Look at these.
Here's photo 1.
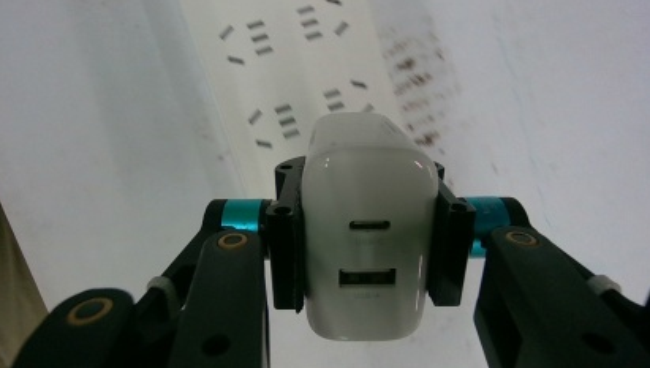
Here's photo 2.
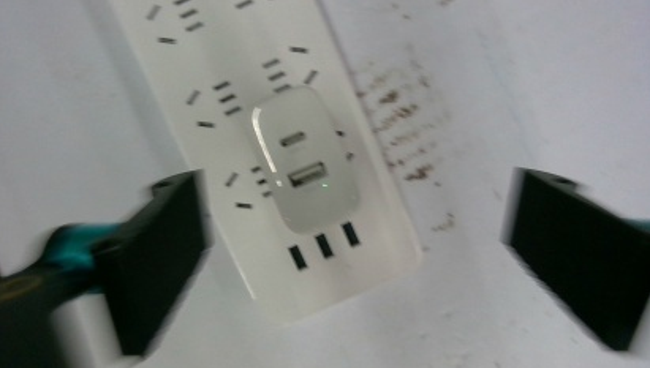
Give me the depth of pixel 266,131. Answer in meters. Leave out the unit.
0.161
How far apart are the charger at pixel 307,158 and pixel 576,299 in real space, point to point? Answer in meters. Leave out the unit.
0.114
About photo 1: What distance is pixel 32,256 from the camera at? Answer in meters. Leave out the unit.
0.189
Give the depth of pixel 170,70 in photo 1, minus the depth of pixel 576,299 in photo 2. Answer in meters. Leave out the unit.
0.112
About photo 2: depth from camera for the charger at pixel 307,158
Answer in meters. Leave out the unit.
0.163
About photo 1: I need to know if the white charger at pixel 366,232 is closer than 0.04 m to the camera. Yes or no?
no
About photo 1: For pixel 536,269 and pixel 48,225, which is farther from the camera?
pixel 48,225
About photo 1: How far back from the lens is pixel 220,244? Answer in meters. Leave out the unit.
0.073
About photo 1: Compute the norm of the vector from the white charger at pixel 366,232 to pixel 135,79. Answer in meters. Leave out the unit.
0.168
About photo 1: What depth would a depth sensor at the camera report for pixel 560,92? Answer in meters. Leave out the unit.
0.212
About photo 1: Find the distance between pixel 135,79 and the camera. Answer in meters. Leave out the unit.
0.187
